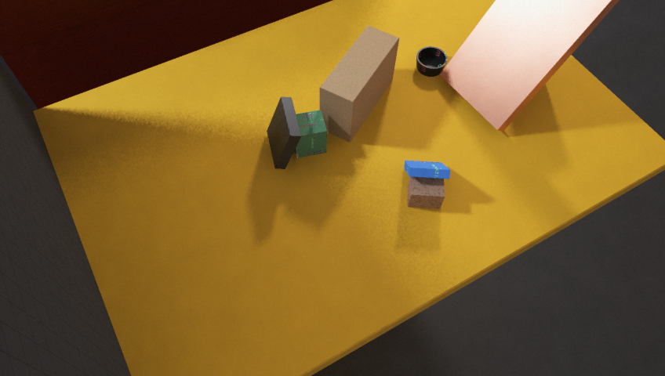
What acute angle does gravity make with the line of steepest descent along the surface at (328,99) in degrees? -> 0
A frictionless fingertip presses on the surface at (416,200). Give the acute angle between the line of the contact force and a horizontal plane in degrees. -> 0
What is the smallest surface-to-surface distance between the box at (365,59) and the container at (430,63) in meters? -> 0.051
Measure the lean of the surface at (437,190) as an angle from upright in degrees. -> 90
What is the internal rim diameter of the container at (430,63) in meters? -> 0.049
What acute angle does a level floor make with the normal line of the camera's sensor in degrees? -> 58
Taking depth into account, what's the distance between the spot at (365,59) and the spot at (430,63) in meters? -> 0.186
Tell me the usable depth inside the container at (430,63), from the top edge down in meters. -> 0.020
